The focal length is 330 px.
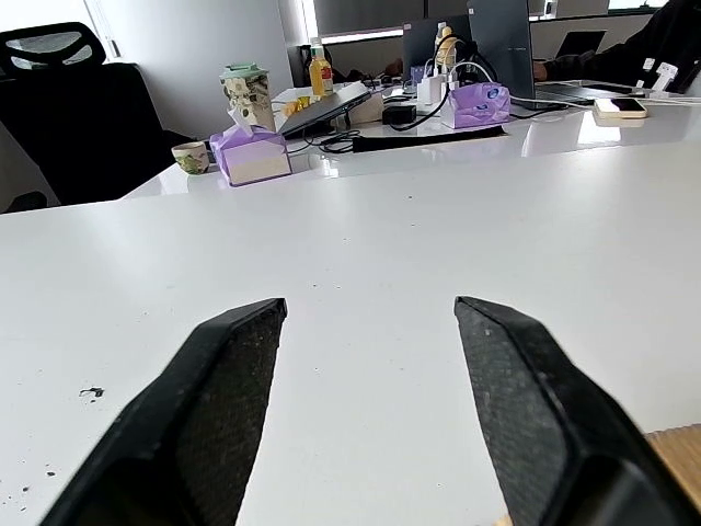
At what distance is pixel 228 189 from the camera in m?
0.56

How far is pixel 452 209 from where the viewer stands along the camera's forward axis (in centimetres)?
41.0

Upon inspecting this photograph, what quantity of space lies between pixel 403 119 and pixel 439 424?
0.80 m

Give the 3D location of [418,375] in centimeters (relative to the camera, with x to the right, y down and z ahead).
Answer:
(3.6, 5.6, 20.2)

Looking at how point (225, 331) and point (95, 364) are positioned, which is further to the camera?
point (95, 364)

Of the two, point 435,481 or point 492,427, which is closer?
point 492,427

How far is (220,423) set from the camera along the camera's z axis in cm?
6.3

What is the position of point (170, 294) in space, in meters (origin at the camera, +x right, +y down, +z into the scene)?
(-0.173, 0.009, 0.303)

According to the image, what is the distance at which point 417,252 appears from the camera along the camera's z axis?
0.33 meters

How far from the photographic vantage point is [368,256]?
332 millimetres

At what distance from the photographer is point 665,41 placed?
850mm

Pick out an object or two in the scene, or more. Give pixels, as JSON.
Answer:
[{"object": "black office chair", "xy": [67, 121]}]

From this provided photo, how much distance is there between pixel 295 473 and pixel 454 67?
86.6cm

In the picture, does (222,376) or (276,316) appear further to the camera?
(276,316)

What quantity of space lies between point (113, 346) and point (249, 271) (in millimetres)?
124

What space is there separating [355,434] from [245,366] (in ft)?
0.39

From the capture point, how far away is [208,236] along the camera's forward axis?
1.336ft

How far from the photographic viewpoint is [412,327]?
0.788 feet
